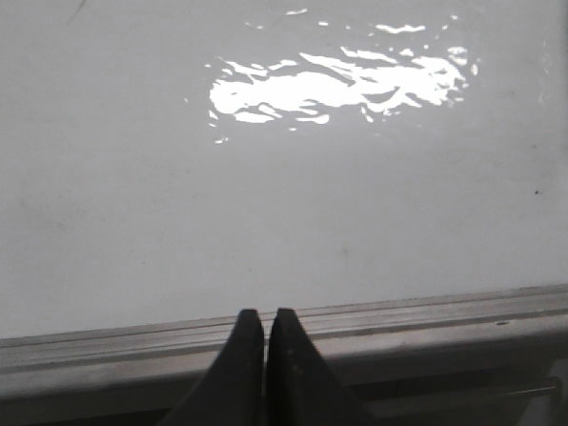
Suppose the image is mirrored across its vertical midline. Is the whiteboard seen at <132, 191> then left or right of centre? right
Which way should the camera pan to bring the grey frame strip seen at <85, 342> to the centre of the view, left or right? left
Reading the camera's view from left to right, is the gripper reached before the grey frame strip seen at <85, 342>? no
